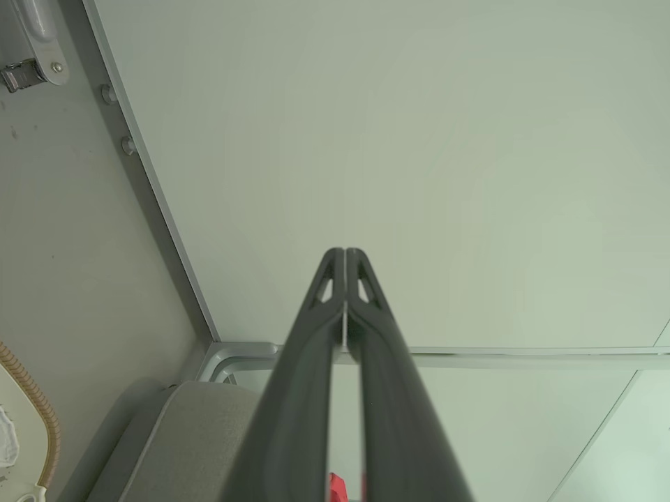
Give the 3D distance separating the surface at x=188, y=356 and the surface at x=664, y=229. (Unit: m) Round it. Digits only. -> 1.12
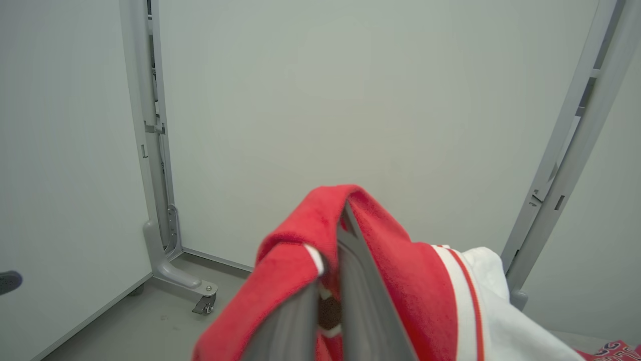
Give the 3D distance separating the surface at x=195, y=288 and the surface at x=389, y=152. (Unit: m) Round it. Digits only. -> 0.67
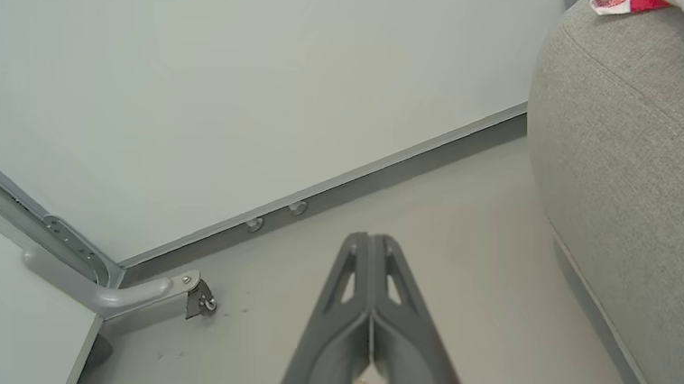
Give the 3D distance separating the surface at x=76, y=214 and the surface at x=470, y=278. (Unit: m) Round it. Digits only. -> 0.72
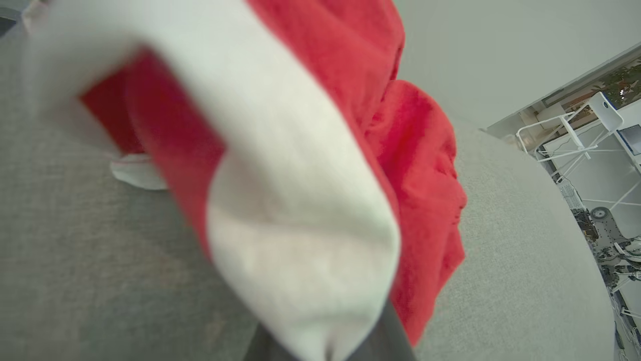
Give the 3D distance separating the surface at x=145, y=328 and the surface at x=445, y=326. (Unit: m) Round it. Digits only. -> 0.16
